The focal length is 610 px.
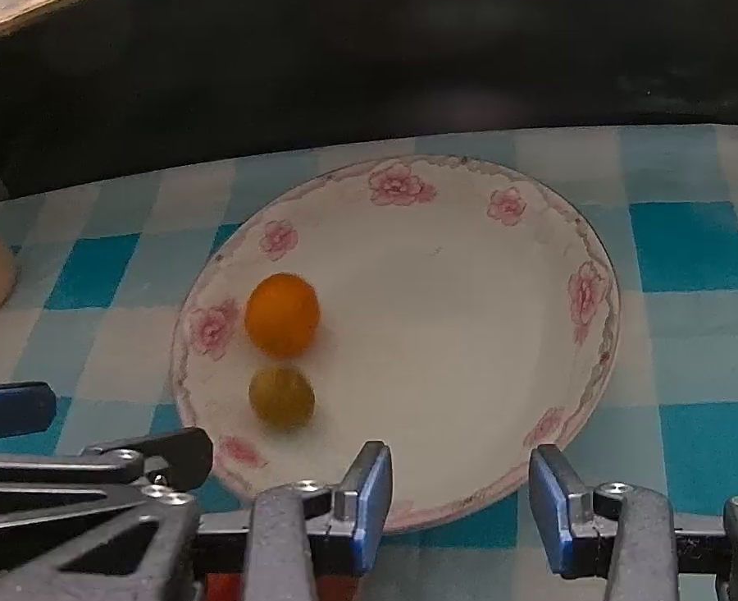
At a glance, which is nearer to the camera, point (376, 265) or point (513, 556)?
point (513, 556)

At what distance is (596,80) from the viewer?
0.950 feet

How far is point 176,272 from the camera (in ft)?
1.090

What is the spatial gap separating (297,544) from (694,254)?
0.816ft

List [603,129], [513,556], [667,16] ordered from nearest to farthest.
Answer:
[513,556] → [667,16] → [603,129]

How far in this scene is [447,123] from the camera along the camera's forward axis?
0.329 m

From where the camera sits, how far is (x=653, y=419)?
218 millimetres

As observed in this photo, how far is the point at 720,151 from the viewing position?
0.938 feet

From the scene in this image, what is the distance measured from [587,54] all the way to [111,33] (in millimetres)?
259

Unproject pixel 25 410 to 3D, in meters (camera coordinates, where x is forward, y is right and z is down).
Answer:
(0.183, -0.119, 0.036)

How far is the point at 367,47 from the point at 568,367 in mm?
191

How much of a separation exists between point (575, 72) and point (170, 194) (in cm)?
25.3

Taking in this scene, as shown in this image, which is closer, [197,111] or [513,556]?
[513,556]

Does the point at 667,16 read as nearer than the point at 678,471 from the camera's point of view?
No

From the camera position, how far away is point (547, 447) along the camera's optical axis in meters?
0.127

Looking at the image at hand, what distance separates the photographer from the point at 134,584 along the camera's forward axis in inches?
2.57

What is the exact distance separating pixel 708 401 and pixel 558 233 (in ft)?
0.314

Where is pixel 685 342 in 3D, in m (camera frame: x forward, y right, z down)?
(0.233, 0.133, 0.018)

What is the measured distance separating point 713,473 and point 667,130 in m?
0.194

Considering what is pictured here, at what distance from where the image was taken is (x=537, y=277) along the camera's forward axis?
0.256m

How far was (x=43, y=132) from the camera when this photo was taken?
37.1 centimetres

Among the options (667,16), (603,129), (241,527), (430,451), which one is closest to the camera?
(241,527)

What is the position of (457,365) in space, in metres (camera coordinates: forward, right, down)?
(0.247, 0.036, 0.027)
